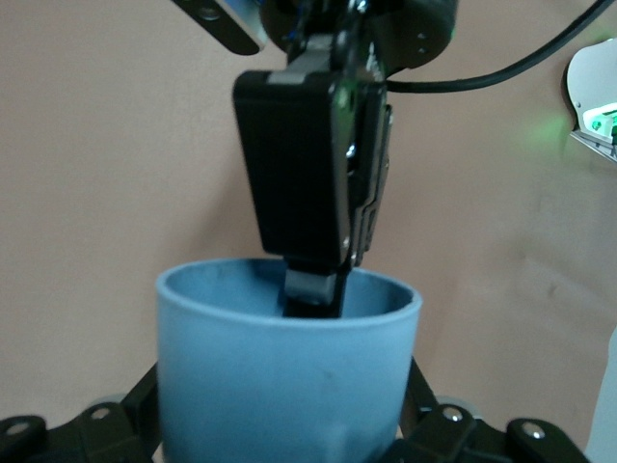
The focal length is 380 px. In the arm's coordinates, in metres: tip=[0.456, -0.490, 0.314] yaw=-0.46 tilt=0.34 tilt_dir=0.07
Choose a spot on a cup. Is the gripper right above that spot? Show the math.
Cup: pixel (287, 371)
Where the gripper would land: (288, 376)
Error right in the picture ≈ -0.017 m
Error up in the picture ≈ 0.023 m
Picture right, in the arm's axes = (cos(yaw), sin(yaw)) = (cos(-0.46), sin(-0.46)) = (0.896, -0.444)
Picture up, in the arm's axes = (-sin(yaw), cos(yaw)) = (0.444, 0.896)
Move = error right × picture right + error up × picture up = -0.017 × (0.896, -0.444) + 0.023 × (0.444, 0.896) = (-0.005, 0.028) m
Target = tip + move = (0.456, -0.490) + (-0.005, 0.028) = (0.451, -0.462) m
Length of the move = √((-0.005)² + 0.028²) = 0.028 m
Lined up (within 0.02 m)? 0.028 ≥ 0.02, so no
